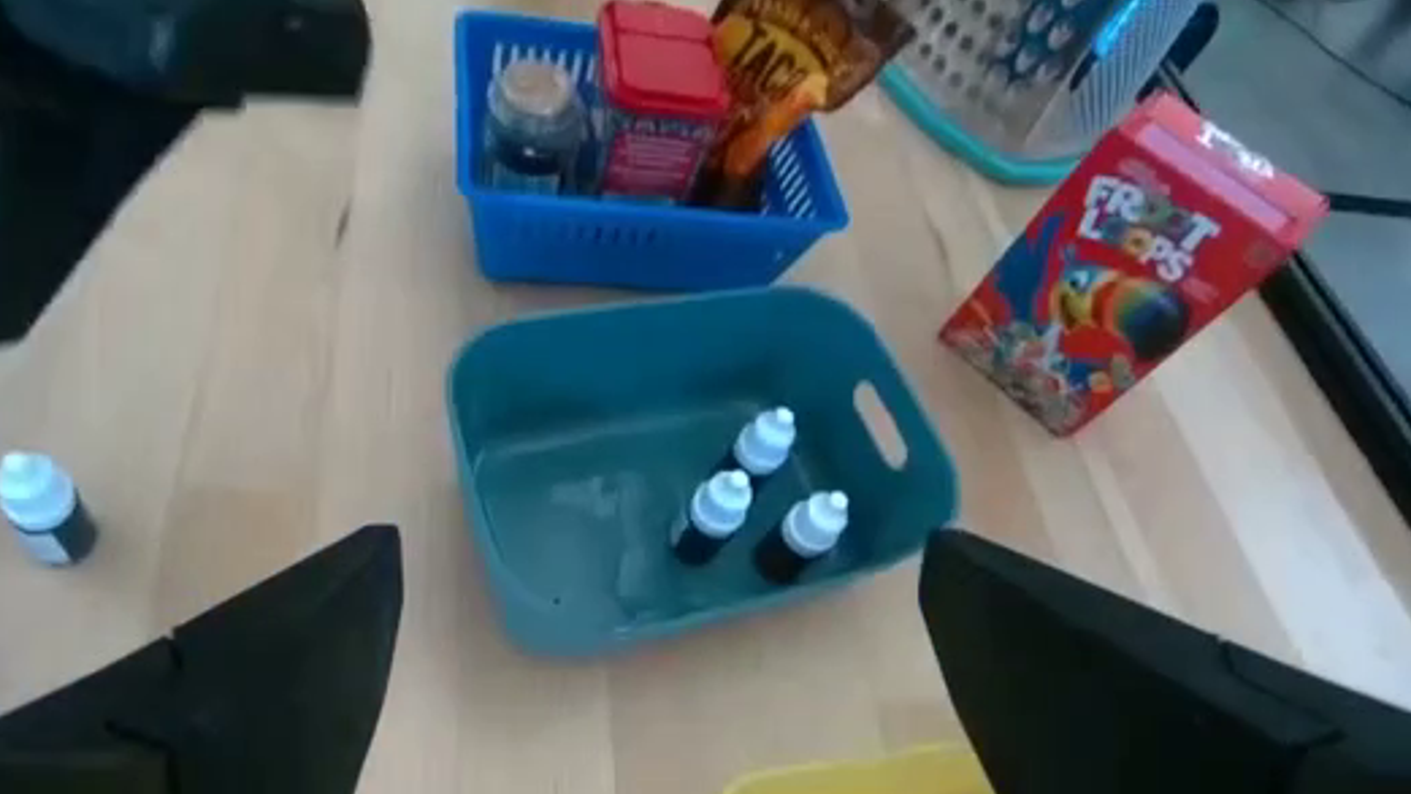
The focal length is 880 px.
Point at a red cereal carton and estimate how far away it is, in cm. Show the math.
Location: (1133, 261)
Opposite edges: (1022, 402), (1241, 144)
Span in pixels = sqrt((1241 - 1022)^2 + (402 - 144)^2) = 338 px
True span ≈ 12.4 cm
Distance from the camera = focal length * true span / span in pixels = 880 * 12.4 / 338 = 32.3 cm
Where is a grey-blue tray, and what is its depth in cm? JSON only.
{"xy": [648, 516], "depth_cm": 31.8}
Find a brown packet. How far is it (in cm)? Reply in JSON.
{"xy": [789, 47], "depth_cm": 34.8}
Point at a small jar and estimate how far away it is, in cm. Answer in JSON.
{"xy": [532, 120], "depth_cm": 34.3}
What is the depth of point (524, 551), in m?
0.302
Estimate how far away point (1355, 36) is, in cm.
274.0
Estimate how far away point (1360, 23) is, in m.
2.784
